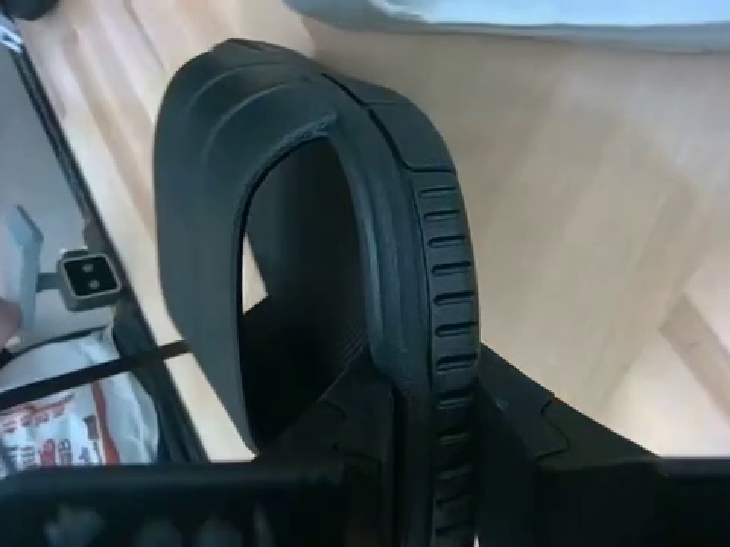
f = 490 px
The distance between the lens and the spot at pixel (441, 356) is 8.1 cm.
The image puts the spot at pixel (379, 35) at a depth of 27.5 cm.
Measured from the camera, the spot at pixel (414, 242) is 8.3 cm away.
The 3D distance between the spot at pixel (441, 356) and the spot at pixel (379, 35) comes to 24.3 cm.
